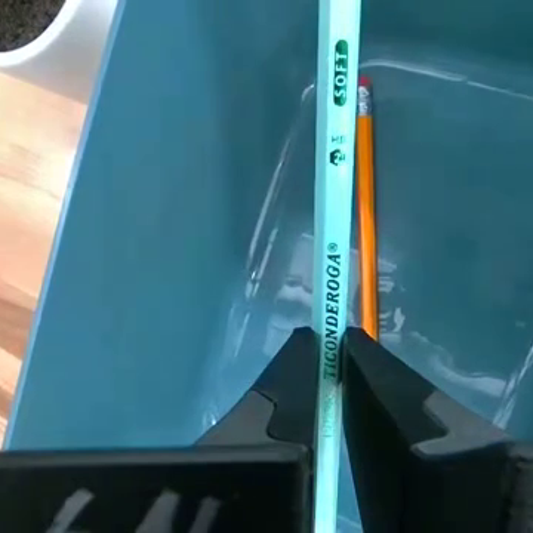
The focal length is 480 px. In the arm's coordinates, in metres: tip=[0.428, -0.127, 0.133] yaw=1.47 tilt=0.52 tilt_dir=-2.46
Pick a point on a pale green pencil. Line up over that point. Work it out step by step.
Pale green pencil: at (332, 222)
Going straight down, the gripper lands at: (414, 305)
Offset right in the picture ~ 0.003 m
Offset up in the picture ~ 0.027 m
Picture right, in the arm's axes = (cos(yaw), sin(yaw)) = (cos(1.47), sin(1.47)) = (0.101, 0.995)
Picture up, in the arm's axes = (-sin(yaw), cos(yaw)) = (-0.995, 0.101)
Move = offset right * picture right + offset up * picture up = 0.003 * (0.101, 0.995) + 0.027 * (-0.995, 0.101) = (-0.027, 0.006) m
Goal = tip + move = (0.428, -0.127) + (-0.027, 0.006) = (0.401, -0.121) m
Length of the move = sqrt((-0.027)**2 + 0.006**2) = 0.028 m
Lined up before moving (within 0.02 m)? 0.028 >= 0.02, so no
